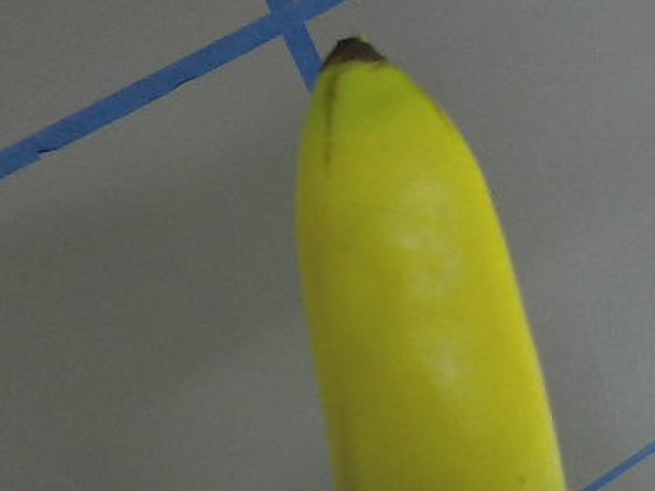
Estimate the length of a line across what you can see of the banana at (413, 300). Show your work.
Real size ≈ 3.4 cm
Edges: (308, 317), (515, 285)
Size in pixels = √((515 - 308)² + (317 - 285)²) = 209 px
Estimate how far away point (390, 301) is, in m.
0.122
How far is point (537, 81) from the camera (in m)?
0.373
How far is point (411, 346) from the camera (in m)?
0.120
